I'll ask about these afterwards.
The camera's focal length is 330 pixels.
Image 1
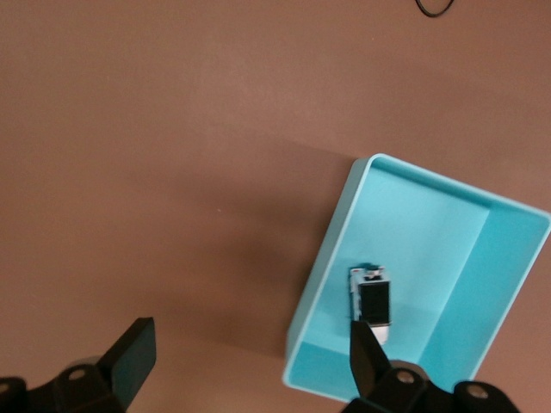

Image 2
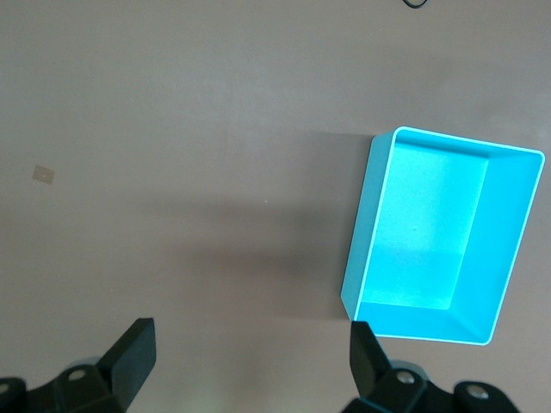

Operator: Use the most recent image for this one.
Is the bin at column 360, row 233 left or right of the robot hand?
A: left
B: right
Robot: B: right
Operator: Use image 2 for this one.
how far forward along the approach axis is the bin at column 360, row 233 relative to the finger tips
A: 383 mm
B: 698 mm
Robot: A: 383 mm
